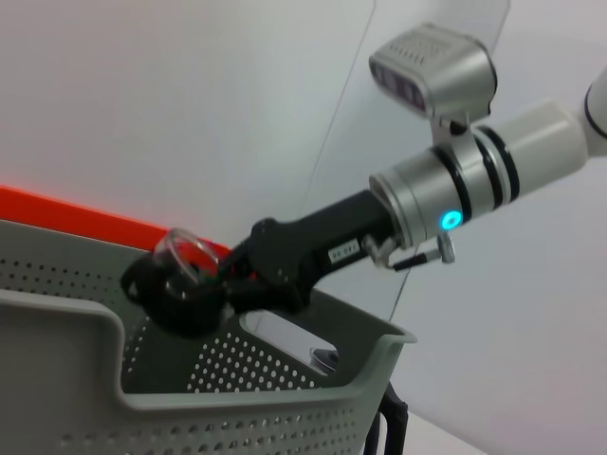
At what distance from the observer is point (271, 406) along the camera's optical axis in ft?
0.972

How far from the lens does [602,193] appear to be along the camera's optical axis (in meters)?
0.871

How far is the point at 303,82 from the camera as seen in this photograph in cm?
64.5

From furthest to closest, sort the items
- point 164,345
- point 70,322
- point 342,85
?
1. point 342,85
2. point 164,345
3. point 70,322

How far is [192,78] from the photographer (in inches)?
20.78

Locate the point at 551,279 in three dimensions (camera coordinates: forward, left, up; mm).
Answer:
(894, -390, -74)

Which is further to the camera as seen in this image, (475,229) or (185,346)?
(475,229)

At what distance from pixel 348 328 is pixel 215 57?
0.278 metres

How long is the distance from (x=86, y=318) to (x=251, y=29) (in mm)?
429

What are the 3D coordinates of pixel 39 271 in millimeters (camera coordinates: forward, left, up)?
(450, 199, -31)

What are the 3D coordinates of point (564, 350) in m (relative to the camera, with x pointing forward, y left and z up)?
(0.879, -0.403, -0.180)

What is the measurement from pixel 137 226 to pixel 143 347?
11.7 centimetres

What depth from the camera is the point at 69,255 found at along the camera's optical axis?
46.5 cm

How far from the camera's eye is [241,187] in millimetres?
616

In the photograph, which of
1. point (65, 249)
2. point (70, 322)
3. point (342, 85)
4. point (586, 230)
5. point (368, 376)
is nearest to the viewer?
point (70, 322)

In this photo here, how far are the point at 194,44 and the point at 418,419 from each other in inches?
26.84

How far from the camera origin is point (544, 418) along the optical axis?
0.883 metres

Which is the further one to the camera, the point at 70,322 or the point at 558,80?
the point at 558,80

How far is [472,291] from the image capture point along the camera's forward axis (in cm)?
94.3

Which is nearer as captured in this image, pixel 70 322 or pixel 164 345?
pixel 70 322

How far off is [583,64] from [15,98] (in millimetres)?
812

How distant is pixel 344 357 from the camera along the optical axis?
1.528 feet

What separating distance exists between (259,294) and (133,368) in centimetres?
20.1
